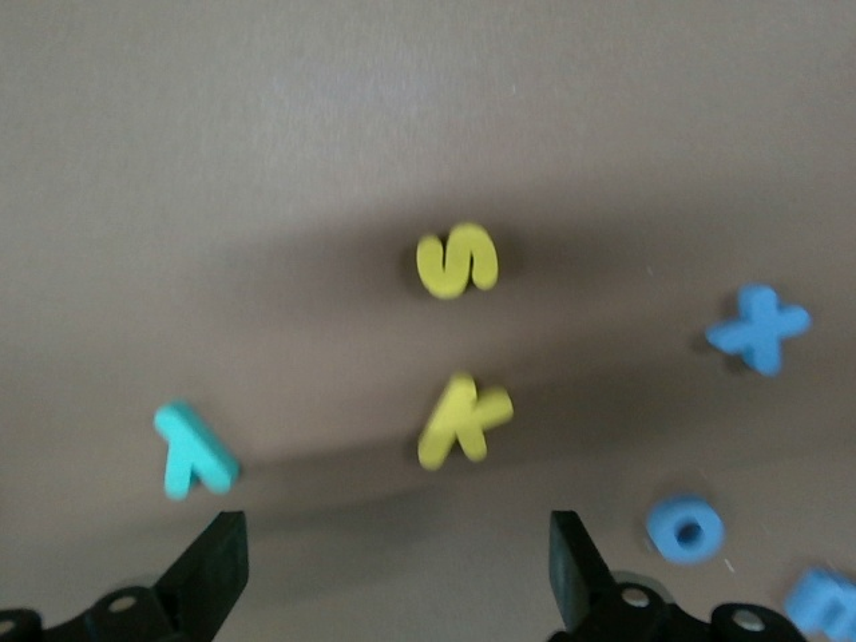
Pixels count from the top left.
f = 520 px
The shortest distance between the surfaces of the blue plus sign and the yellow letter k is 6.9 cm.
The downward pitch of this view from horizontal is 75 degrees.
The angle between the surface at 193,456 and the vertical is 82 degrees.
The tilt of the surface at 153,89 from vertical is 90 degrees.
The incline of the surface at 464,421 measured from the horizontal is 6 degrees.
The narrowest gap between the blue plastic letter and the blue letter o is 15.1 cm.
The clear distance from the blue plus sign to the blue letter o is 5.2 cm.
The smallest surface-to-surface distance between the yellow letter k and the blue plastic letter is 6.3 cm.
